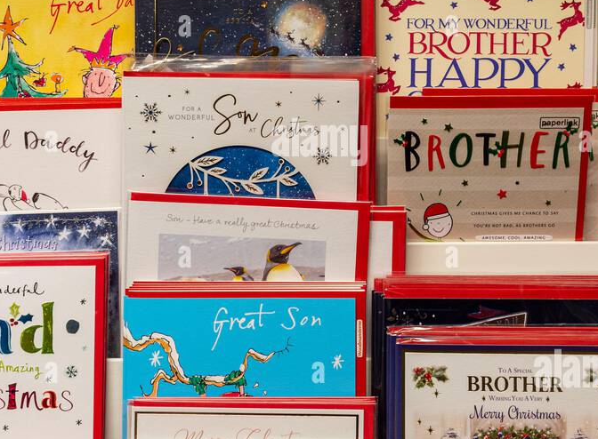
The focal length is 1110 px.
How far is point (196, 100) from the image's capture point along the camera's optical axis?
2335 mm

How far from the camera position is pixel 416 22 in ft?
8.07

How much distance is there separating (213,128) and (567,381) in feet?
2.89

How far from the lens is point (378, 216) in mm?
2280

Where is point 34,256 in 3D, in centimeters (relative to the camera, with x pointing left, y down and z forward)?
(54, 8, 229)

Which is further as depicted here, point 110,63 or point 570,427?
point 110,63

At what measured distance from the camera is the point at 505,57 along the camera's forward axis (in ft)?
8.07

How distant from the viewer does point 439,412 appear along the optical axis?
2098 mm

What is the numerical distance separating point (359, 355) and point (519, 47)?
0.79 meters

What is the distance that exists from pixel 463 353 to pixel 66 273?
819mm

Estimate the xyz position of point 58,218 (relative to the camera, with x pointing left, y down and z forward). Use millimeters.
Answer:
(506, -3, 2345)

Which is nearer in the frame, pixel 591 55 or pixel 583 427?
pixel 583 427

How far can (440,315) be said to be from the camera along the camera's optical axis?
2180 mm

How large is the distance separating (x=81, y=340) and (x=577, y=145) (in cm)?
110

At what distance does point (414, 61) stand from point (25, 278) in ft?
3.15

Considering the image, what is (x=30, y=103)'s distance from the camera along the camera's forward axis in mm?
2409

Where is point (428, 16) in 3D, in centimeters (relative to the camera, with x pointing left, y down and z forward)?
(-29, -45, 246)

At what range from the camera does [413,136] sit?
2341 mm

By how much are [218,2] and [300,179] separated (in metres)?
0.45

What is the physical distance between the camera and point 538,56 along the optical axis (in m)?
2.46
